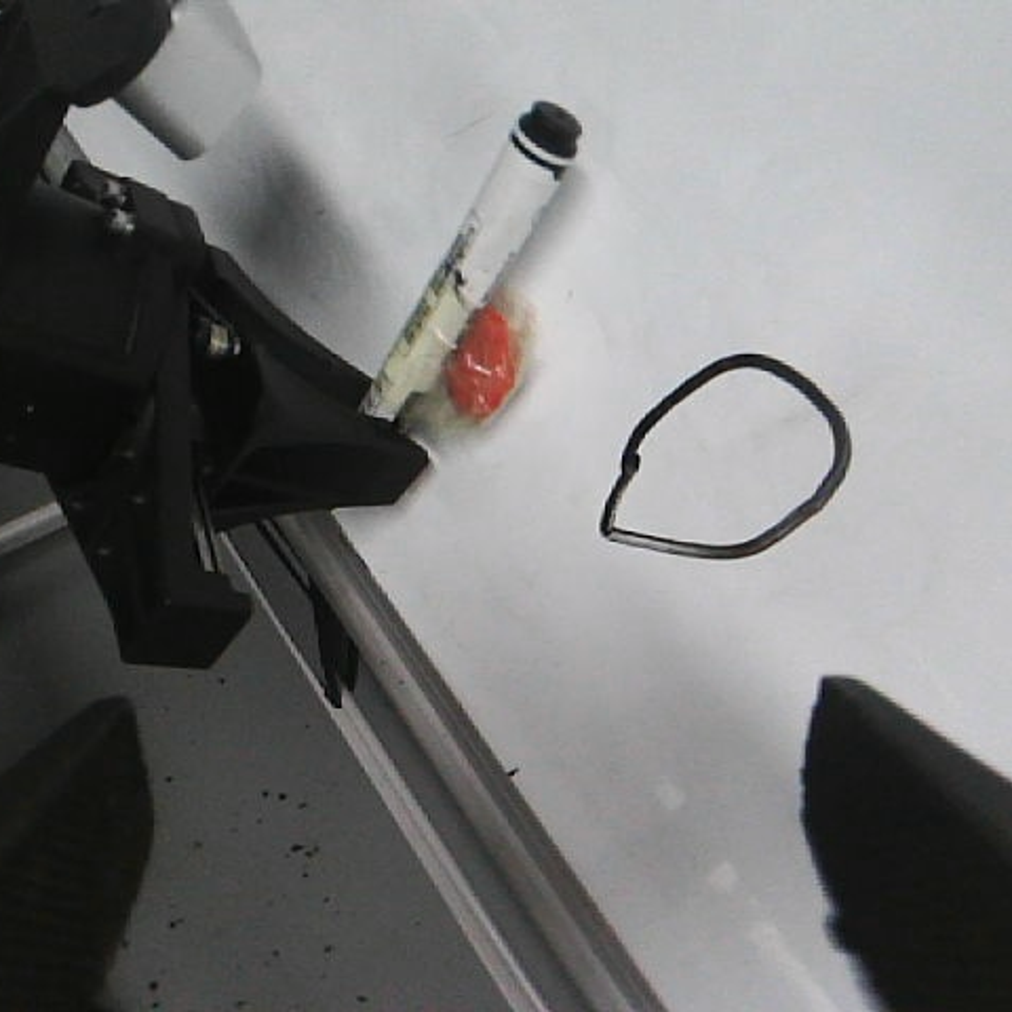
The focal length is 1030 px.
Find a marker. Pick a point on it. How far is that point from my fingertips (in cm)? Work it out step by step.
Where the fingertips would meet: at (488, 764), depth: about 11.7 cm
Marker: at (519, 188), depth: about 23.7 cm
Ahead = object depth - fingertip depth = 23.7 - 11.7 = 12.0 cm
Right of the fingertips: about 0.8 cm
Down from the fingertips: about -9.9 cm
Total distance = sqrt(ahead^2 + right^2 + down^2) = sqrt(12.0^2 + 0.8^2 + (-9.9)^2) = 15.6 cm
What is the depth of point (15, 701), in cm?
119.4
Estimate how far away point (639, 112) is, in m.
0.242
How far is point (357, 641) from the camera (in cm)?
32.3
